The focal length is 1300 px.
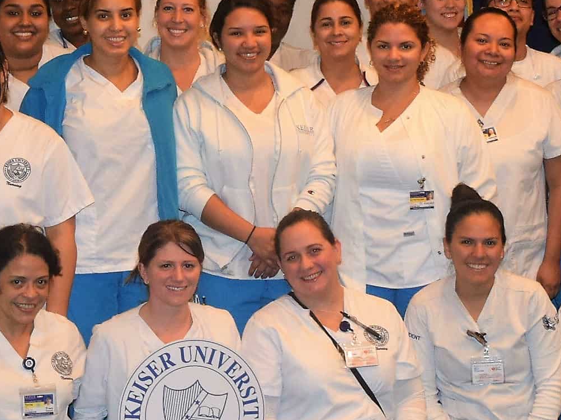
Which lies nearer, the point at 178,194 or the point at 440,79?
the point at 178,194

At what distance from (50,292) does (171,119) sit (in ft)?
2.37

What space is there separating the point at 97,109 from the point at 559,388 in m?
1.66

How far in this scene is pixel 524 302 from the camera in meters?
3.91

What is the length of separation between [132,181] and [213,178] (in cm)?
26

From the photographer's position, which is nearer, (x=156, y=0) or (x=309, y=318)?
(x=309, y=318)

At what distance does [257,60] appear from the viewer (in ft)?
13.5

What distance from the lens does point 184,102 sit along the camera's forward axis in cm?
419

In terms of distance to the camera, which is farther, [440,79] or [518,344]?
[440,79]

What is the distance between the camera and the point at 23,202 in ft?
12.7

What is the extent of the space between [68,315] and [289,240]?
79cm

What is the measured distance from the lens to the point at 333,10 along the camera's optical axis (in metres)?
4.30

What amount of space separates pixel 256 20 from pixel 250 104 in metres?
0.27

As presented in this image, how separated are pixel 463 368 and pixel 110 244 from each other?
3.81 feet

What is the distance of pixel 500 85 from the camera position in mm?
4356

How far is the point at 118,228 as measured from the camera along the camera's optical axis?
4.09 metres

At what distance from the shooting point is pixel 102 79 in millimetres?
4132

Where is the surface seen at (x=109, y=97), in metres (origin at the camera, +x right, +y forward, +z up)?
(-0.54, 4.11, 0.36)

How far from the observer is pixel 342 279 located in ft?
13.5

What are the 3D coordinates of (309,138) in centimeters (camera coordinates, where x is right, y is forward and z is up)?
(9, 420, 23)

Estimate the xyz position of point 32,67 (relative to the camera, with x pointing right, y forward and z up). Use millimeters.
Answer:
(-873, 4557, 499)
